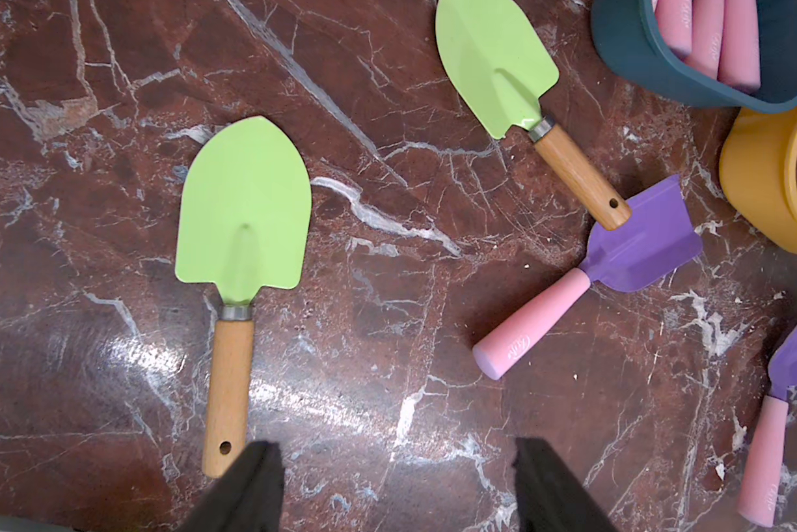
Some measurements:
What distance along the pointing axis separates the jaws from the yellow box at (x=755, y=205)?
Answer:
around 24.9 cm
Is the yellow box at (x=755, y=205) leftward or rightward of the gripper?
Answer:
right
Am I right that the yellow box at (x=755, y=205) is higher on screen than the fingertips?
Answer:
yes
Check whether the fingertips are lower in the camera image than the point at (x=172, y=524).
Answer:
no
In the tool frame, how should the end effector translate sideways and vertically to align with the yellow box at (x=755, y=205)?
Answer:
right by 28.4 cm, down by 6.2 cm
